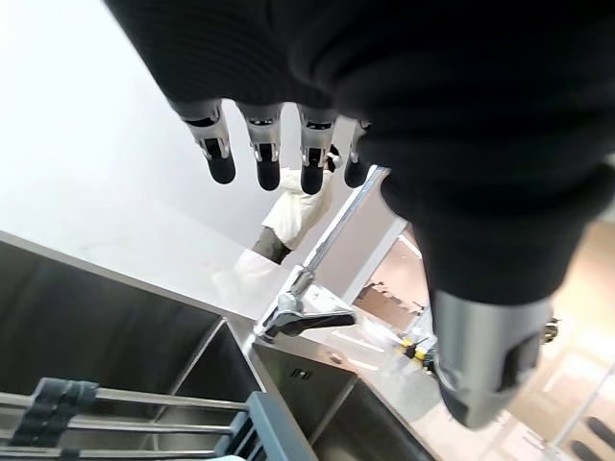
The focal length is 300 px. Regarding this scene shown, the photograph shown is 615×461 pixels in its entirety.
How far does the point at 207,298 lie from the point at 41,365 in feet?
0.851

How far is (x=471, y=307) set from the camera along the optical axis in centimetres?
6.8

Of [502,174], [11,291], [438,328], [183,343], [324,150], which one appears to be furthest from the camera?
[183,343]

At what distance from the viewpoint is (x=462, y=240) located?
0.191 ft

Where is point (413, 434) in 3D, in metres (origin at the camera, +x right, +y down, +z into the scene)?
(0.169, 0.316, 0.495)

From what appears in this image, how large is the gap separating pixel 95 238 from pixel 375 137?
1.700 ft

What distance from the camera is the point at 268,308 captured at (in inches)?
17.98

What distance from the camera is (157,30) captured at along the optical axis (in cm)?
6.4

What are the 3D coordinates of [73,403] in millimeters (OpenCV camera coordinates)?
(-144, 95, 178)

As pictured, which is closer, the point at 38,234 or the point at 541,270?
the point at 541,270

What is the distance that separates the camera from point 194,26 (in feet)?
0.200

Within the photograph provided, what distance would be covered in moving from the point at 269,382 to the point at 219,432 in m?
0.092

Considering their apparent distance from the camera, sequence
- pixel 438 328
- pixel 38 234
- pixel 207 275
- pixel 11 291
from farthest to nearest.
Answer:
pixel 207 275 → pixel 38 234 → pixel 11 291 → pixel 438 328

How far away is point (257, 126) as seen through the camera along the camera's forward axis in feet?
0.485

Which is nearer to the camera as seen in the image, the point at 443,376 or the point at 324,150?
the point at 443,376

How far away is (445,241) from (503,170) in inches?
0.66

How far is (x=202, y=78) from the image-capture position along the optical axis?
7.7cm

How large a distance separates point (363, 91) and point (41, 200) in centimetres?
54.8

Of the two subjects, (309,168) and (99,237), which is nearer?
(309,168)

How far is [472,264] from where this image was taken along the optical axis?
0.202ft

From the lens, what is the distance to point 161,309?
40.1cm

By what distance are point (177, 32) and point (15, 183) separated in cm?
53.0

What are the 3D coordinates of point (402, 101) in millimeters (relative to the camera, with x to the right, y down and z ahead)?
(16, -26, 53)
